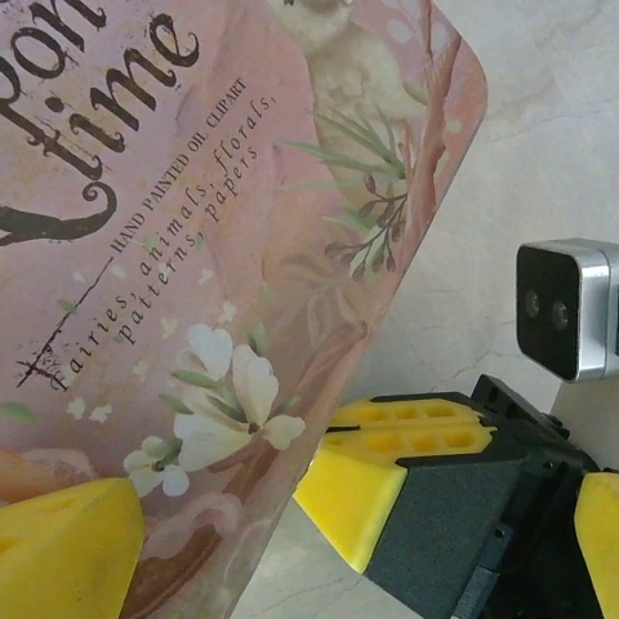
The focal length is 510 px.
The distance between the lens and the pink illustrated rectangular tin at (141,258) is 9.7 cm.
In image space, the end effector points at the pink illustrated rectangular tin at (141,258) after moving up.
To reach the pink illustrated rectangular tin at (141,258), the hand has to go left.
